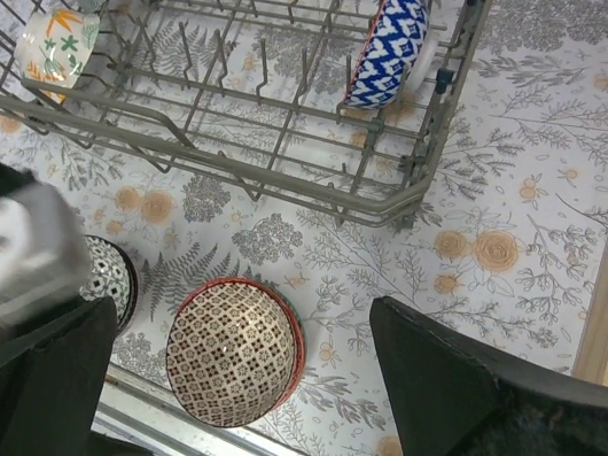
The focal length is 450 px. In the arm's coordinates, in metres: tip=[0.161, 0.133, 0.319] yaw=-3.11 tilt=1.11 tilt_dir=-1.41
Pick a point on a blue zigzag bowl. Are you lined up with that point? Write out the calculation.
Blue zigzag bowl: pixel (397, 31)
Spot straight below the gripper: (324, 333)
Offset right in the image ≈ 0.077 m
Offset up in the image ≈ 0.227 m
Image right, in the arm's axes = (cos(yaw), sin(yaw)) = (cos(-3.11), sin(-3.11)) = (-1.000, -0.032)
Image up, in the arm's axes = (-sin(yaw), cos(yaw)) = (0.032, -1.000)
Move = offset right × image right + offset up × image up = 0.077 × (-1.000, -0.032) + 0.227 × (0.032, -1.000) = (-0.070, -0.229) m
Goal = tip + move = (0.161, 0.133) + (-0.070, -0.229) = (0.091, -0.096) m
Distance to move = √((-0.070)² + (-0.229)²) = 0.239 m
Lined up (within 0.02 m)? 0.239 ≥ 0.02, so no
